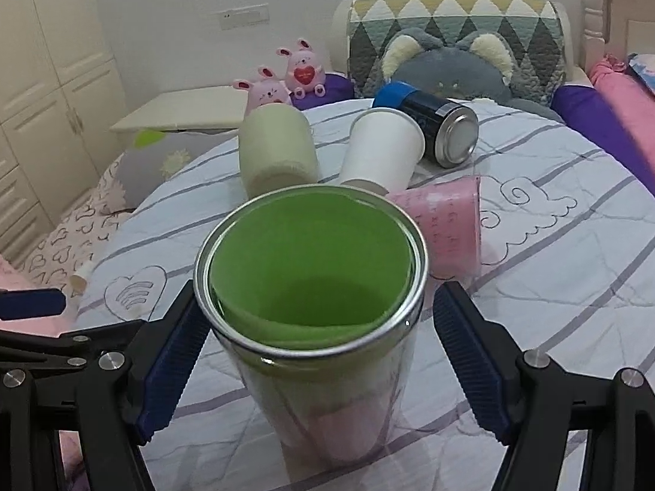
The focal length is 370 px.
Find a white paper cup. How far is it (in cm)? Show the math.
Position in the image: (386, 142)
Endpoints: (348, 142), (420, 160)
Size in the image = √((420 - 348)² + (160 - 142)²) = 74 px
True size ≈ 6.4 cm
Depth = focal length · true size / size in the image = 370 · 6.4 / 74 = 32.0 cm
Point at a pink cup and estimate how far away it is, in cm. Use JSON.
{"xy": [446, 210], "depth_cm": 21.9}
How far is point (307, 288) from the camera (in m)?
0.131
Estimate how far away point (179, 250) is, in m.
0.310
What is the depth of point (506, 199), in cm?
29.5
